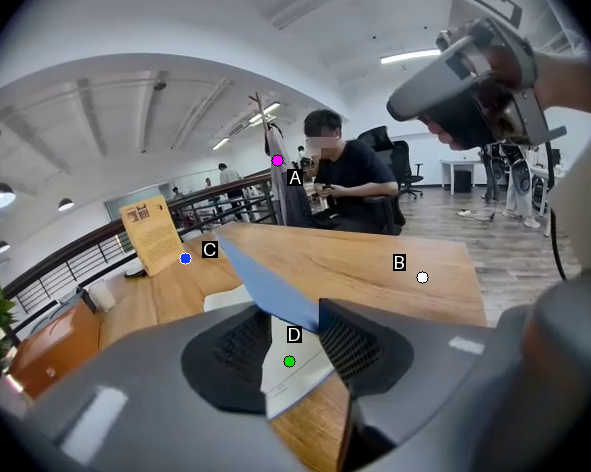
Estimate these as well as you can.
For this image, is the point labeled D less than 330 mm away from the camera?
Yes.
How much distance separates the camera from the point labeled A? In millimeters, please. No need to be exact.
1111
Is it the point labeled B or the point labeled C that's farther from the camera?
point labeled C
